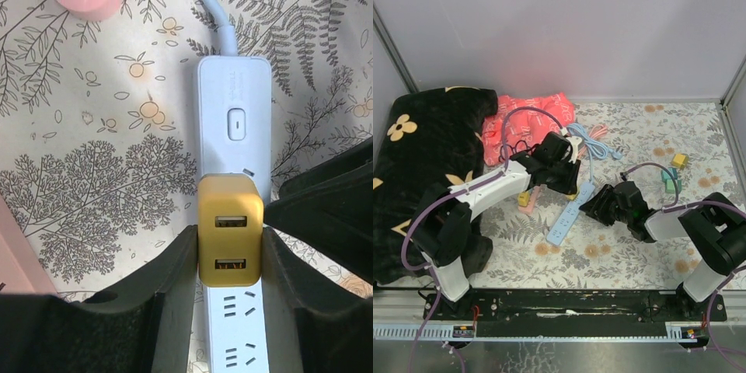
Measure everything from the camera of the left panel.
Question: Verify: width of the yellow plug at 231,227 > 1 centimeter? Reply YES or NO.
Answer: YES

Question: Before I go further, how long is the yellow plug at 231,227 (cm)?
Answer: 4.7 centimeters

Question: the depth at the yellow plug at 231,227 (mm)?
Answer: 130 millimeters

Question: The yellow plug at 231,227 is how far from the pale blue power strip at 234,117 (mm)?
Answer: 84 millimeters

